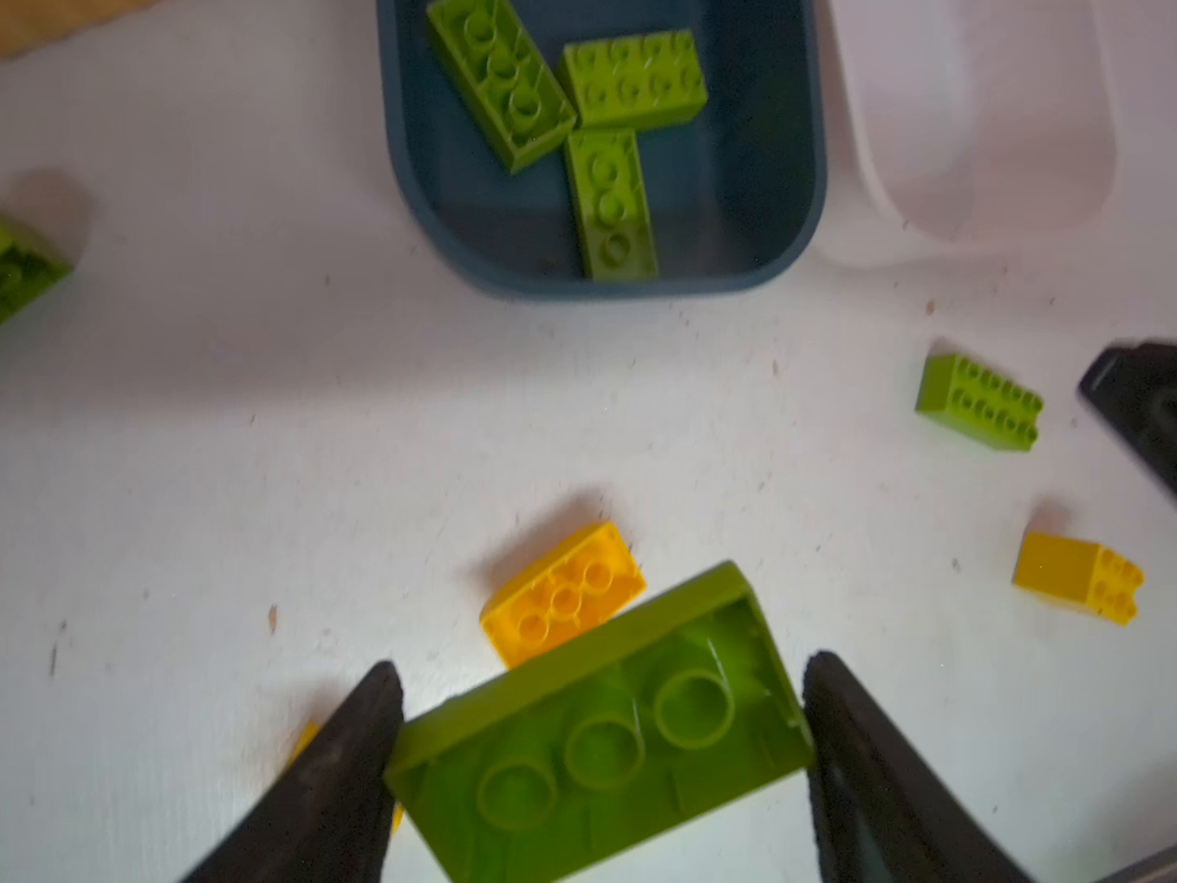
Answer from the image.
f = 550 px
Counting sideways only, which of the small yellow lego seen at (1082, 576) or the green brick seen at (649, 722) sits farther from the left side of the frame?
The small yellow lego.
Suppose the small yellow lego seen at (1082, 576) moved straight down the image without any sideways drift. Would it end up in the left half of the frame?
No.
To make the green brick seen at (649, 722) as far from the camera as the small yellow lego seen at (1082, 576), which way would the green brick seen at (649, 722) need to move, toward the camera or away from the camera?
Away from the camera.
